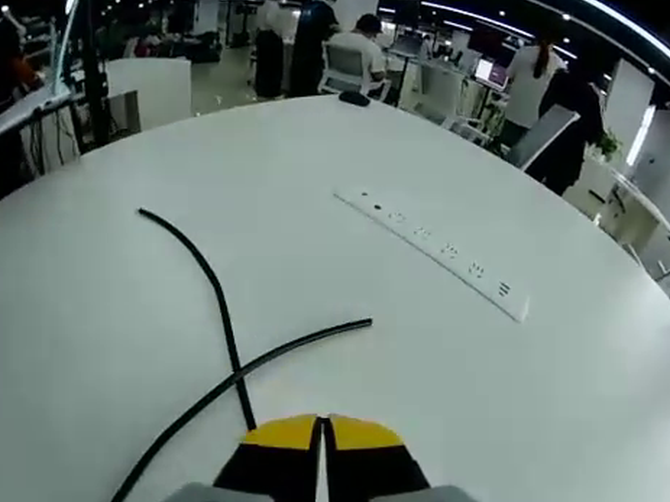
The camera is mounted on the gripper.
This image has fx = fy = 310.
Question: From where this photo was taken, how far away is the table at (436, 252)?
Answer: 14.1 in

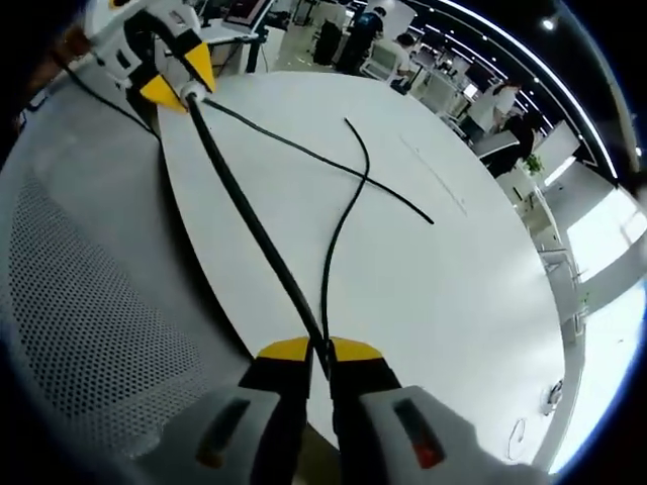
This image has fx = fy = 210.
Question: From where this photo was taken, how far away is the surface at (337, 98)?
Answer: 20.7 in

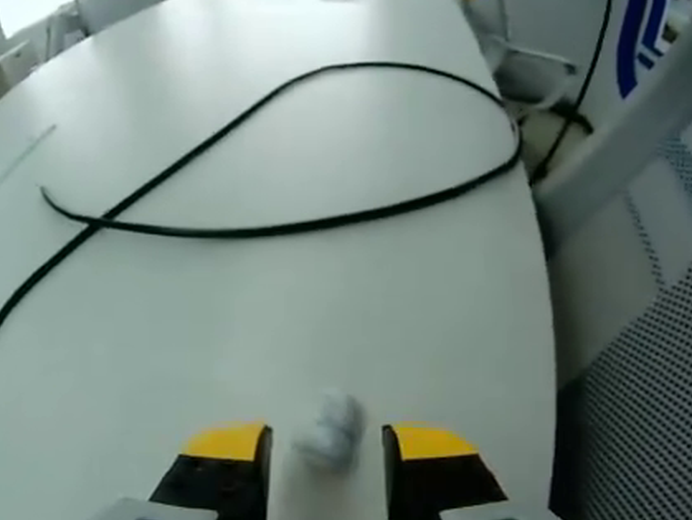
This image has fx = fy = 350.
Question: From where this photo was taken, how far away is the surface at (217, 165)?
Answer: 9.8 in

